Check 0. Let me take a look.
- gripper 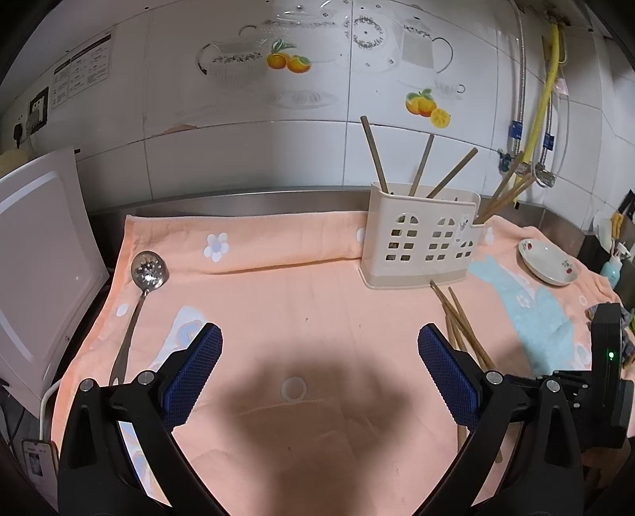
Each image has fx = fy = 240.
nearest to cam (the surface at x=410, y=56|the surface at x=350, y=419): The surface at x=350, y=419
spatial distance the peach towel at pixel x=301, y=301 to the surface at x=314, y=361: 10 cm
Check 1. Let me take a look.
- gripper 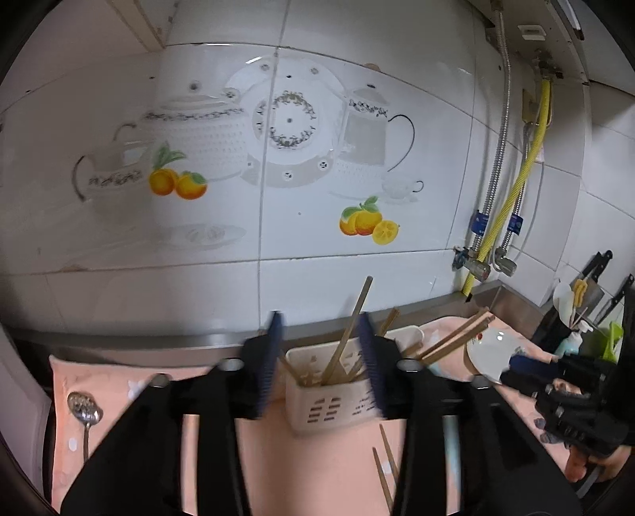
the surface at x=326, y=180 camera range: 28 cm
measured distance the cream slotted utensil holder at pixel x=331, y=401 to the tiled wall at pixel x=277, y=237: 20 cm
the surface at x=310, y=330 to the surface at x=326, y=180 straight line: 21 cm
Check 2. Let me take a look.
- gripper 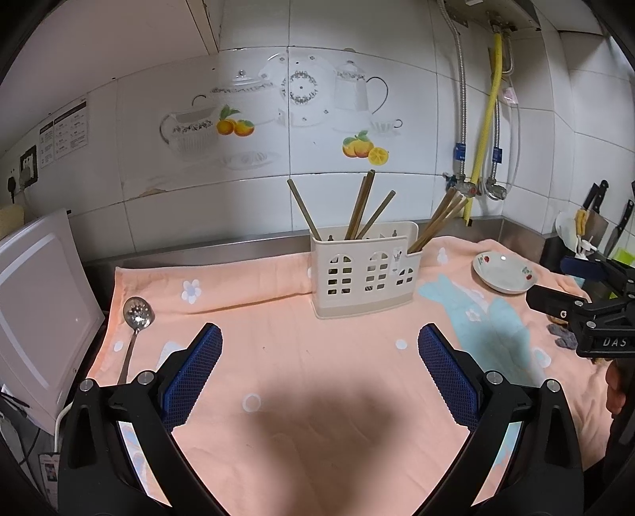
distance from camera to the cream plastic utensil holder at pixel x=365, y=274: 38 cm
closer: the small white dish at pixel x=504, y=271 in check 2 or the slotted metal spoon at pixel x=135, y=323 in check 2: The slotted metal spoon
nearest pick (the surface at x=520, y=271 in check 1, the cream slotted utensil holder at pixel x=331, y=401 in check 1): The cream slotted utensil holder at pixel x=331, y=401 in check 1
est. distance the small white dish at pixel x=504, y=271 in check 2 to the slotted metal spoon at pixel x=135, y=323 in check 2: 84 cm
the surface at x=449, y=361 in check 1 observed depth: 44 cm
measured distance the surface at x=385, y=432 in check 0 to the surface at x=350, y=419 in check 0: 4 cm
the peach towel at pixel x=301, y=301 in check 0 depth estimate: 32 cm
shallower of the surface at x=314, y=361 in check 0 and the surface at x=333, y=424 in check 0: The surface at x=333, y=424 in check 0
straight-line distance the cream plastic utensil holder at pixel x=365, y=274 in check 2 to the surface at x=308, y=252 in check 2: 13 cm
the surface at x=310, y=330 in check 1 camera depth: 35 cm
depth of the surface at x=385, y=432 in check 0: 17 cm
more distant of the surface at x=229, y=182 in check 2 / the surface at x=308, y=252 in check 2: The surface at x=308, y=252 in check 2
